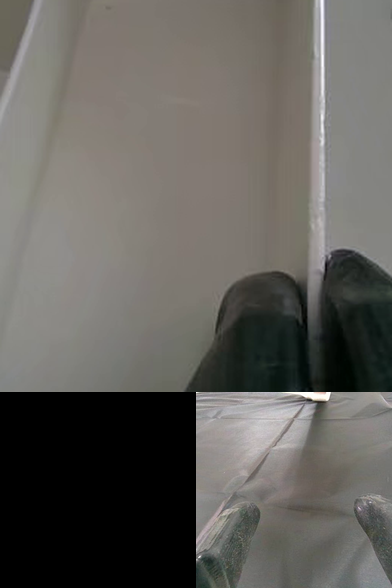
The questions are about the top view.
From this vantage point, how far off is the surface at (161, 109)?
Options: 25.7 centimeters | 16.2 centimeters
16.2 centimeters
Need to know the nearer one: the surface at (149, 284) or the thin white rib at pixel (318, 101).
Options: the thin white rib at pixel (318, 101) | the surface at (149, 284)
the thin white rib at pixel (318, 101)
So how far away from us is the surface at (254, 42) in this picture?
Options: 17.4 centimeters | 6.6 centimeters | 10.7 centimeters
17.4 centimeters
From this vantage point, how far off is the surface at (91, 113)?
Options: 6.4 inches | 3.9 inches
6.4 inches
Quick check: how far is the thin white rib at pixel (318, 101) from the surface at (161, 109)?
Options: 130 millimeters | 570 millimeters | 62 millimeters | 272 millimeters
62 millimeters
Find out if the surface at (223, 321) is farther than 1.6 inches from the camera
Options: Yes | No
Yes
